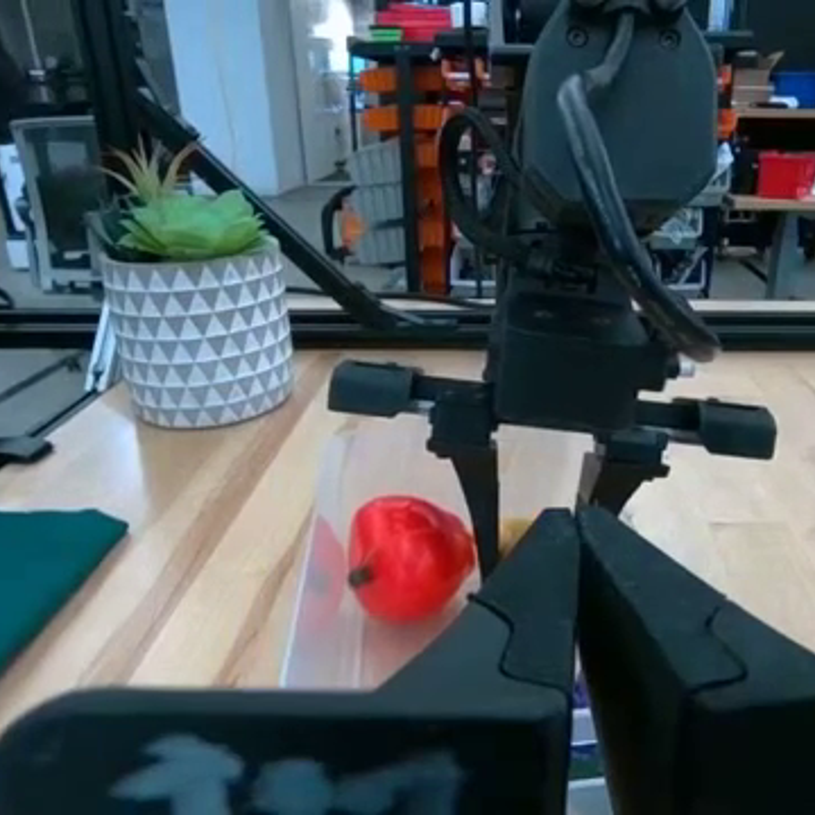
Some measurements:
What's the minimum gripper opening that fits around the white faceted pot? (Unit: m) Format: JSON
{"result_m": 0.125}

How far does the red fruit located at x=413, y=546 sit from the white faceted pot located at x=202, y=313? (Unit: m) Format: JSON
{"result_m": 0.291}

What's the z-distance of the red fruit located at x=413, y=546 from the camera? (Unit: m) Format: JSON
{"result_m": 0.339}

